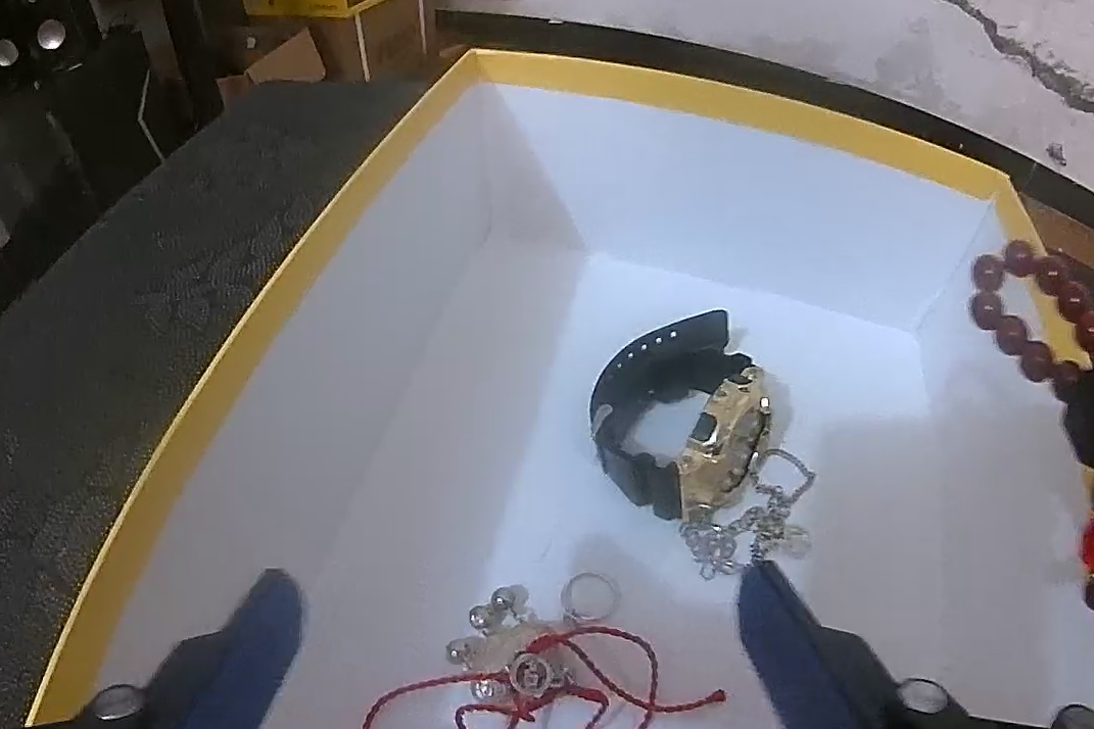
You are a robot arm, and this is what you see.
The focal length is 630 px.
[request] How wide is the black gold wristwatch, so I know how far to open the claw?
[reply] ~0.065 m
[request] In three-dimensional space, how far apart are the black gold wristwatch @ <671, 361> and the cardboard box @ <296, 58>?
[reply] ~1.035 m
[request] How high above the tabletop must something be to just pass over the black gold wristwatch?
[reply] ~0.045 m
